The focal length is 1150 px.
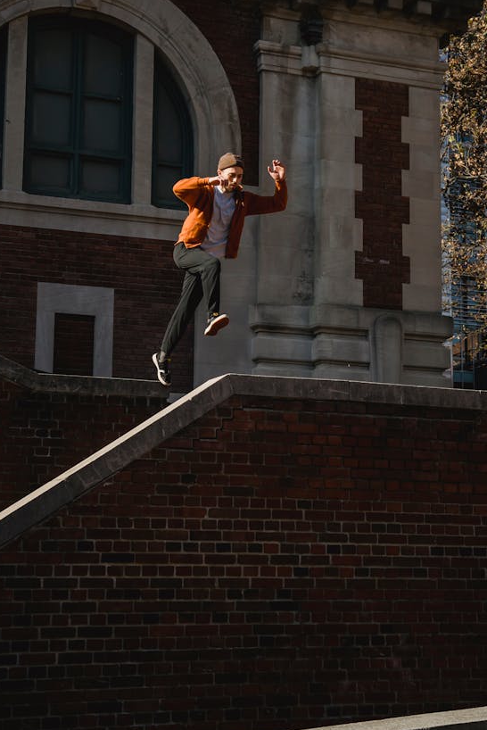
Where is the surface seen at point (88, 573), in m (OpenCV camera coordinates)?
(-1.01, 1.36, 7.50)

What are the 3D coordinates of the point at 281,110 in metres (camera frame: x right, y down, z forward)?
(0.51, -3.40, 15.20)

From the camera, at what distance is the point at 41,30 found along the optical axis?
14400 mm

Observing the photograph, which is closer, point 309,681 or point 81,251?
point 309,681

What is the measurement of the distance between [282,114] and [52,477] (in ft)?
22.1

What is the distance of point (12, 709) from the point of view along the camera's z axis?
7.10m

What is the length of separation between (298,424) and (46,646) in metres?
2.34

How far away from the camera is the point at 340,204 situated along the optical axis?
1510 cm

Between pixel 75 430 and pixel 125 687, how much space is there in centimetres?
374

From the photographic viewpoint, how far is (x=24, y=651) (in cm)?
723

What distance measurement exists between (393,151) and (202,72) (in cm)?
283

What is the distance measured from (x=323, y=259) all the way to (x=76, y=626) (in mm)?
8385

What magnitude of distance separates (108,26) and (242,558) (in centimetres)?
904

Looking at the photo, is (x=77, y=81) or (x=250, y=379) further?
(x=77, y=81)

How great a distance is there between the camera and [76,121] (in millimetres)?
14439

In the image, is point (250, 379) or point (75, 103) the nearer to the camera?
point (250, 379)

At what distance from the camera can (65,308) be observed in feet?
45.5

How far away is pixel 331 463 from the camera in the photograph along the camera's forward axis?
8362 millimetres

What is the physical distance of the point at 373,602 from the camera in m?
8.22

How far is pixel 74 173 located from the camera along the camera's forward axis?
14359mm

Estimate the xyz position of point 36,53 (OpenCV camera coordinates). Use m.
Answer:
(-2.63, -3.93, 14.35)
